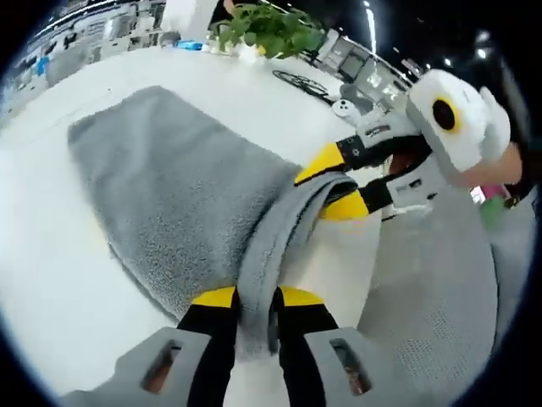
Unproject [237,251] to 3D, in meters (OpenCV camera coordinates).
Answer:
(-0.021, 0.034, 0.134)

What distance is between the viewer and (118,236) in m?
0.108

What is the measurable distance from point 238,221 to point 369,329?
0.185 metres

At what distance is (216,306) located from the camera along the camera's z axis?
0.267 ft

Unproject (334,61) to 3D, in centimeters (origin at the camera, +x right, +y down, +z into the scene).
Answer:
(234.6, -484.0, 417.8)

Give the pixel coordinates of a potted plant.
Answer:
(267, 30)

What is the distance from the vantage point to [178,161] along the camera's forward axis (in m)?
0.159

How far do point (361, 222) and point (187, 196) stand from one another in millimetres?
215

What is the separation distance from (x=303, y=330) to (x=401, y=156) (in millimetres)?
179

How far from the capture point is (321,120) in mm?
374

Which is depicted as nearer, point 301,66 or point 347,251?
point 347,251

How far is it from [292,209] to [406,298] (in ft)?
0.735

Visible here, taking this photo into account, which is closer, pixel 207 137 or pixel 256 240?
pixel 256 240

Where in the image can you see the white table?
(51, 280)

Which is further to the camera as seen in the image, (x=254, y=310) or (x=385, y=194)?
(x=385, y=194)

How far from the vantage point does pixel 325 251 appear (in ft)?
0.579

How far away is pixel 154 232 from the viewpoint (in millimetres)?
120

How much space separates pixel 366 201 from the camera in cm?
12.3

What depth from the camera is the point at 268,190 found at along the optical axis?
0.172 metres
